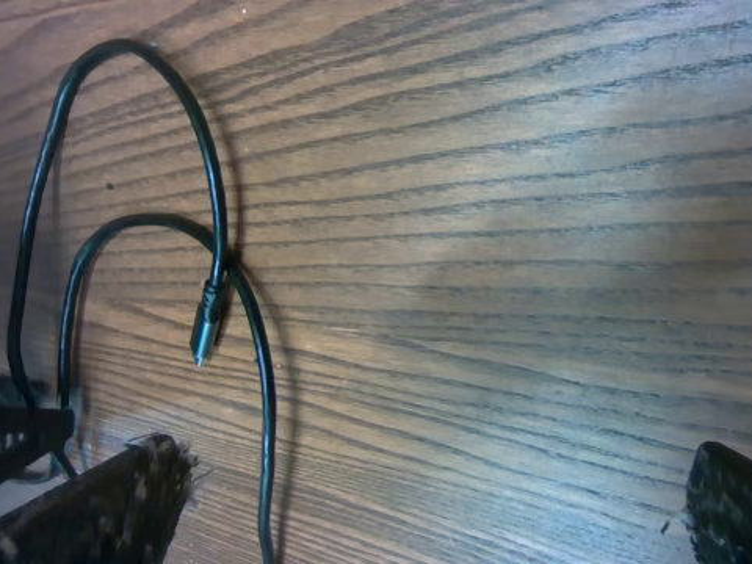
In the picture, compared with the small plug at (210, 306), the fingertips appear lower.
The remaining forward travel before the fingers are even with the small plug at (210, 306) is 0.105 m.
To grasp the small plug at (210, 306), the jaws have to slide left.
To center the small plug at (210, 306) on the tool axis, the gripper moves 0.093 m left and 0.021 m down.
